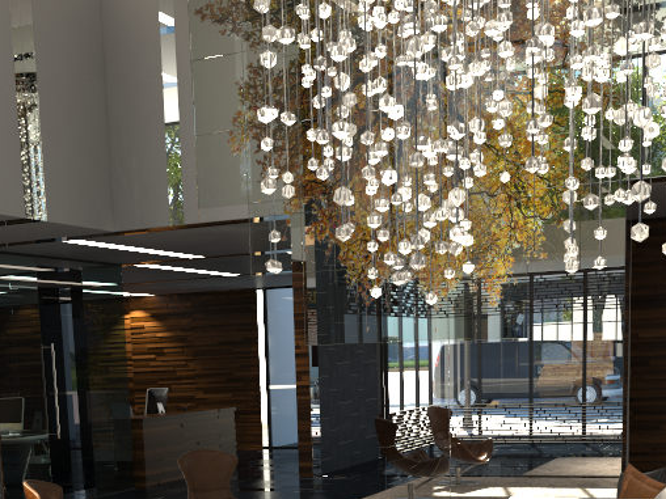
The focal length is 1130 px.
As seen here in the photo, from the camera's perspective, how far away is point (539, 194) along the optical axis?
28.0ft

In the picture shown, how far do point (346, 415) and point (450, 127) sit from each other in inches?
276

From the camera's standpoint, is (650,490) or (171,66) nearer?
(650,490)

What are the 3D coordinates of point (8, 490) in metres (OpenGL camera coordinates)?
(-3.46, -2.49, -11.73)

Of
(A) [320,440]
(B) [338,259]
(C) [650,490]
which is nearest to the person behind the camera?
(C) [650,490]

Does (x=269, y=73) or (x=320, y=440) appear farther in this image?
(x=320, y=440)

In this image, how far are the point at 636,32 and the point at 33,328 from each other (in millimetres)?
10461

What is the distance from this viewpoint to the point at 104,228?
10777 mm

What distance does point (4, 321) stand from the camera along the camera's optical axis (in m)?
12.0

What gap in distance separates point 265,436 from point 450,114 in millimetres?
12050

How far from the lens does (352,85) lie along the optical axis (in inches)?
360

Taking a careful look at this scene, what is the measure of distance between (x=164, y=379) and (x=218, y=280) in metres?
3.44

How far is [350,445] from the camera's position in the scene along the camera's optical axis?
9.90m

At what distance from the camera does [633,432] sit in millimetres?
11867

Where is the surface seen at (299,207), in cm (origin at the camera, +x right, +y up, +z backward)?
(-26, 30, -924)

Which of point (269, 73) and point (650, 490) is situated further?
point (650, 490)

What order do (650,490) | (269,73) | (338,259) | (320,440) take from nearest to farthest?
(269,73), (650,490), (338,259), (320,440)

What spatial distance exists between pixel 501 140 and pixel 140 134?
781cm

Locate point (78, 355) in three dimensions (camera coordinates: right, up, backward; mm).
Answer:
(-2969, -1189, -13236)

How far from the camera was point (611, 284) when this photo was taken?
921 cm

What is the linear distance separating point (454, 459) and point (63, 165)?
13.9 ft

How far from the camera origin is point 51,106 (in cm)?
1022

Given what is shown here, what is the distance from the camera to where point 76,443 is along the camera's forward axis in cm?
1301
